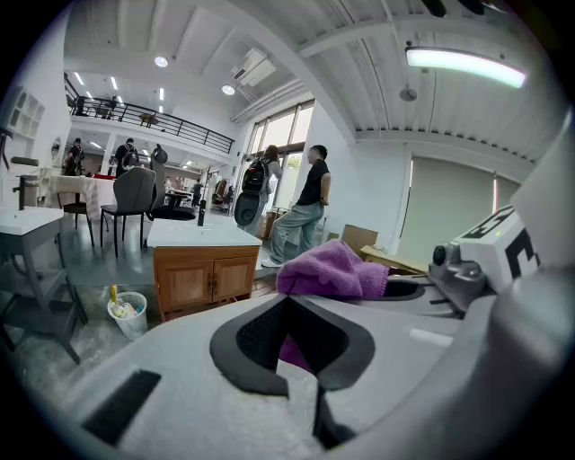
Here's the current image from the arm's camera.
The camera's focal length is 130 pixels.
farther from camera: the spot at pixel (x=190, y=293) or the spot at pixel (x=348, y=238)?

the spot at pixel (x=348, y=238)

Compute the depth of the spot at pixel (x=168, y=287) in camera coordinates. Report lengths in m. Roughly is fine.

0.5 m

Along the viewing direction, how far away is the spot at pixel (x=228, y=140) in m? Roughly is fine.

5.4 m

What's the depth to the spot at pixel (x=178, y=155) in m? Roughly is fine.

4.3 m

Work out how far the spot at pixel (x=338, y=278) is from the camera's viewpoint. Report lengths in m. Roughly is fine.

0.1 m

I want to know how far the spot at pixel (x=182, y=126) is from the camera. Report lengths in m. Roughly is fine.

3.9 m

